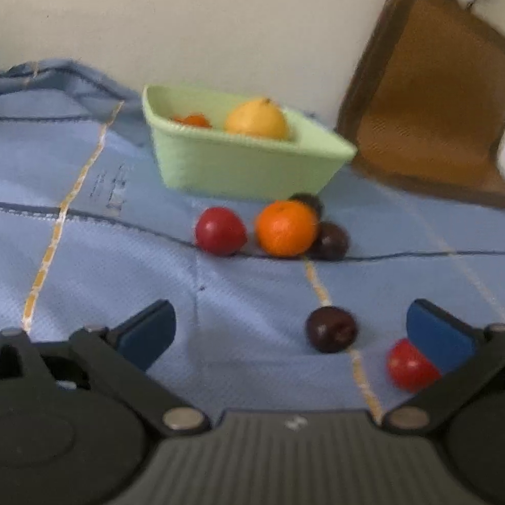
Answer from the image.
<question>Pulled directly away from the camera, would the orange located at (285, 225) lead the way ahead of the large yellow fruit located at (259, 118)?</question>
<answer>No.</answer>
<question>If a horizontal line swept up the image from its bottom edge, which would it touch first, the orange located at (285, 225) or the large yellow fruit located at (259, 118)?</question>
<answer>The orange.</answer>
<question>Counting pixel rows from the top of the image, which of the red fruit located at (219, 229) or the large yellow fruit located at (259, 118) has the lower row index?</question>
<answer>The large yellow fruit.</answer>
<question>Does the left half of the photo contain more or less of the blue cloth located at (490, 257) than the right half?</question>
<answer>Less.</answer>
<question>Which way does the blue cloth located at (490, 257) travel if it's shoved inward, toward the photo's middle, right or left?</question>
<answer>Left.</answer>
